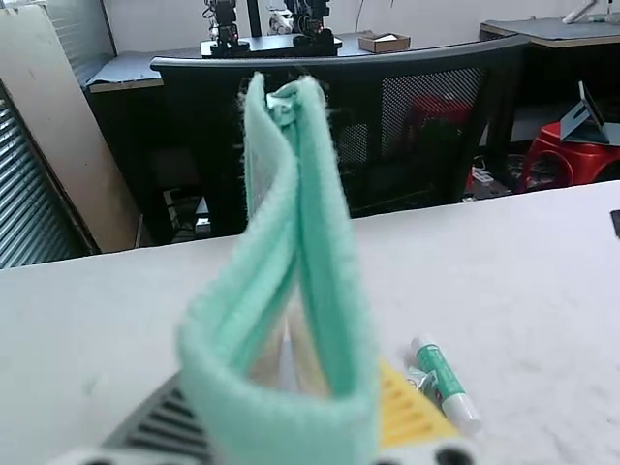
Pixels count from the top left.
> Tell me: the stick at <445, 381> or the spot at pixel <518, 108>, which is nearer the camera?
stick at <445, 381>
